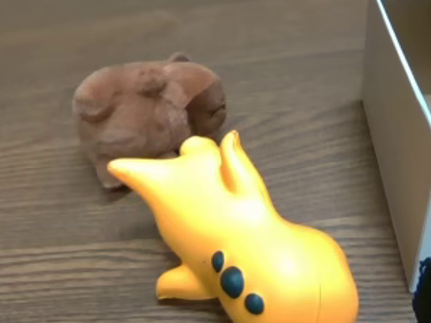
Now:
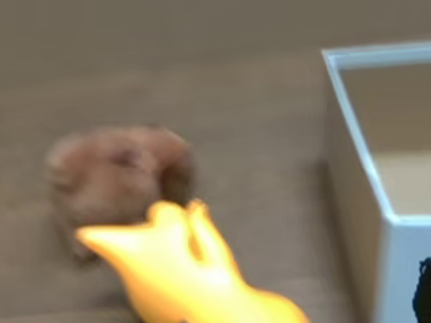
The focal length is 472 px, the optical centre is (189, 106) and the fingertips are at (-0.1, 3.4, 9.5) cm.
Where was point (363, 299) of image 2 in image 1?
[402, 233]
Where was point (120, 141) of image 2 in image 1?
[149, 72]
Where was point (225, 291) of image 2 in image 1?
[259, 223]
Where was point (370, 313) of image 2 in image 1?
[410, 247]
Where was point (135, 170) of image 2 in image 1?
[163, 102]
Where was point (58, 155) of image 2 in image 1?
[85, 86]
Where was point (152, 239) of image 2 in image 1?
[183, 171]
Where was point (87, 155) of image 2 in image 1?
[115, 85]
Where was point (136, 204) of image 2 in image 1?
[166, 137]
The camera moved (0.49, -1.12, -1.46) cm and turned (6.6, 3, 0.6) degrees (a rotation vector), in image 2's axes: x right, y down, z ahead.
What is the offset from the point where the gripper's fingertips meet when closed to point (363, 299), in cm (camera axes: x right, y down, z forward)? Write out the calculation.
Match in image 1: (402, 233)
Lens distortion: small
With the camera's turn undone = (402, 233) rotated by (-6.6, -3, -0.6) degrees = (382, 288)
Shift in x = 382 - 363 = 19 px
Pixels from centre = 382 - 189 = 193 px
Depth = (focal length * move right - pixels from centre * move ahead) / shift = (472 * 0.49 - 193 * (-1.46)) / 19 = (231.28 - (-281.78)) / 19 = 513.06 / 19 = 27.0 cm
Right of the camera ~ 10.1 cm
Down from the camera ~ 11.1 cm
Offset = (right, down, depth) - fingertips = (10.1, 11.1, 27.0) - (-0.1, 3.4, 9.5) = (10.2, 7.7, 17.5) cm
Would closing now pinch that exact spot? no
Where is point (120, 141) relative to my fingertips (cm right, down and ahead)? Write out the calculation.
Match in image 1: (149, 72)
Lens distortion: small
With the camera's turn undone = (149, 72) rotated by (-6.6, -3, -0.6) degrees = (124, 127)
Shift in y = 127 - 141 = -14 px
Pixels from centre = 127 - 106 = 21 px
Depth = (focal length * move down - pixels from centre * move ahead) / shift = (472 * (-1.12) - 21 * (-1.46)) / (-14) = (-528.64 - (-30.66)) / (-14) = -497.98 / (-14) = 35.6 cm
Right of the camera = (x - centre x) * depth / focal length = (120 - 189) * 35.6 / 472 = -5.2 cm
Down from the camera = (y - centre y) * depth / focal length = (141 - 106) * 35.6 / 472 = 2.6 cm
Offset = (right, down, depth) - fingertips = (-5.2, 2.6, 35.6) - (-0.1, 3.4, 9.5) = (-5.1, -0.8, 26.1) cm
Would closing now pinch that exact spot? no
